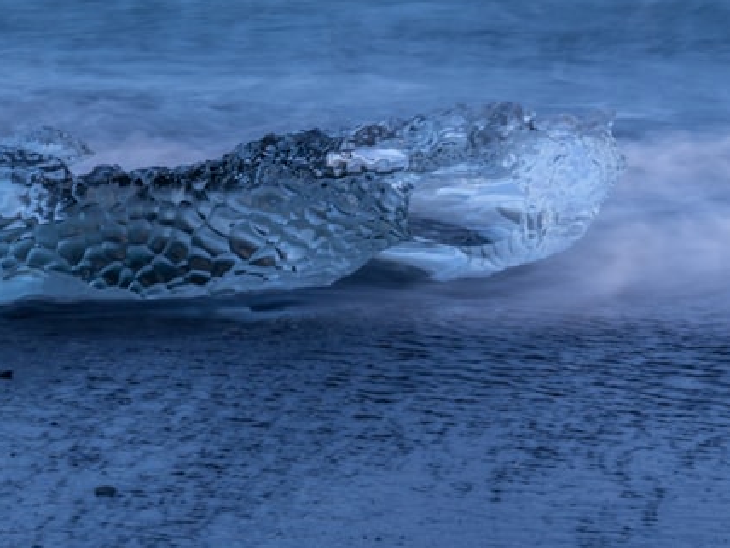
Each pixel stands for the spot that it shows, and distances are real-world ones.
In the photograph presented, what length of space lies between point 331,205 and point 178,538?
4.31 feet

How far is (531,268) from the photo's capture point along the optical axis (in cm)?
365

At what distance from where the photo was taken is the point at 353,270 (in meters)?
3.45

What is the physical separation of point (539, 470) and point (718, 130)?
3.11 m

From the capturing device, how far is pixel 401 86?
6370 millimetres

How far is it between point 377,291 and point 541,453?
0.85 metres

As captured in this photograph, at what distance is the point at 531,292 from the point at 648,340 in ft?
1.04

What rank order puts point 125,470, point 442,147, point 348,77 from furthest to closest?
point 348,77
point 442,147
point 125,470

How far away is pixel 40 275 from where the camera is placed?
3269mm

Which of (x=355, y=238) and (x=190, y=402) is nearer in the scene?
(x=190, y=402)

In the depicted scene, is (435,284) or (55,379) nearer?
(55,379)

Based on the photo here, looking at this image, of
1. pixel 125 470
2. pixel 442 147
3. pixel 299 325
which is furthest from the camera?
pixel 442 147

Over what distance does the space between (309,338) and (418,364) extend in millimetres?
226

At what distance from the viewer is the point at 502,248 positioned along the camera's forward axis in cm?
364

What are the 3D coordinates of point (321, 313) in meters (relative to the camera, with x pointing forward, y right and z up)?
(3.30, -0.08, -0.07)

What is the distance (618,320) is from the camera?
3370 mm

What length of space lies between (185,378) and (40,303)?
0.48m

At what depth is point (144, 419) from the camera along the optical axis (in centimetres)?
271

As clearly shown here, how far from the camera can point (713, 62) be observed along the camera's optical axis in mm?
6924

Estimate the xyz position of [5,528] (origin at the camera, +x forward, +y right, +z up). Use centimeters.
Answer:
(229, -48, -34)

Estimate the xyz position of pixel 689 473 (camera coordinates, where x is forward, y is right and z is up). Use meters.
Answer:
(2.60, 0.47, -0.29)

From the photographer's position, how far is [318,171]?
11.7ft
